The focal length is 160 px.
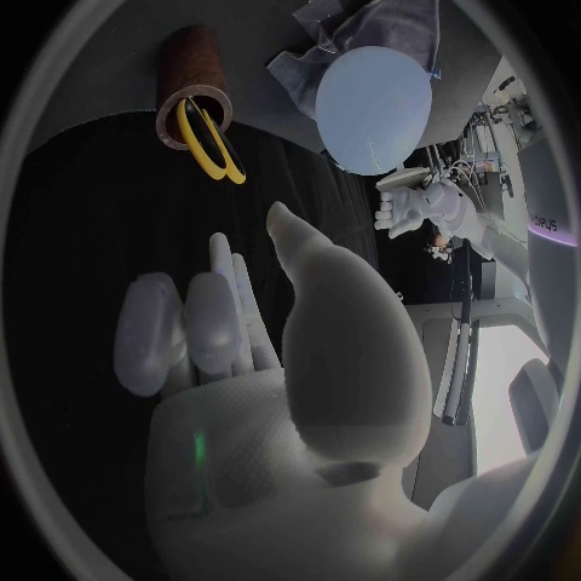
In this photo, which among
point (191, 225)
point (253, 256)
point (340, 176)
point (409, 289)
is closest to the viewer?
point (191, 225)

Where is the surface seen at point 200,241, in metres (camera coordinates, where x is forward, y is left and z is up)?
(0.500, 0.290, 0.130)

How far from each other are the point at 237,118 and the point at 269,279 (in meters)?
0.536

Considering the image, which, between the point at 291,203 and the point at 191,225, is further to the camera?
the point at 291,203

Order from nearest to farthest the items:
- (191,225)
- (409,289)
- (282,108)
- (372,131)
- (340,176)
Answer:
(372,131), (282,108), (191,225), (340,176), (409,289)

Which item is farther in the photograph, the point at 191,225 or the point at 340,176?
the point at 340,176

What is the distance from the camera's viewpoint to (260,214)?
2.301 feet

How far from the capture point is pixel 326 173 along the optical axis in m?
1.225

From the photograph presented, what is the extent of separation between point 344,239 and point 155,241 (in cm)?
140.8

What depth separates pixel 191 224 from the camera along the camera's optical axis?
476 mm

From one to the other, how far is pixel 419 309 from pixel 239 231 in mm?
3089

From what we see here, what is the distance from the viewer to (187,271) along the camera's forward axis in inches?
18.32

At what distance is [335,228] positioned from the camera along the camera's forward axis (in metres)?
1.287

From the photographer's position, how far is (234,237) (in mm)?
600

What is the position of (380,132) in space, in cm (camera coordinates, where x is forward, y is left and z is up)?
(16.0, -12.9, 17.1)

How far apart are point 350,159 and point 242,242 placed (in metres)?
0.496

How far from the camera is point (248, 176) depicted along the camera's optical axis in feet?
2.124

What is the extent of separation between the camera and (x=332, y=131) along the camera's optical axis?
0.196 m

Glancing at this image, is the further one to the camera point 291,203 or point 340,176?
point 340,176

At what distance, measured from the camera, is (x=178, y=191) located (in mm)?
427

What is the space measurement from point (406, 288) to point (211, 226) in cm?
319.1

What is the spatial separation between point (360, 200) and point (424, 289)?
5.781 feet

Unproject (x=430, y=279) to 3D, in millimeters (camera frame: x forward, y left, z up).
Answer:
(2137, -2455, 142)
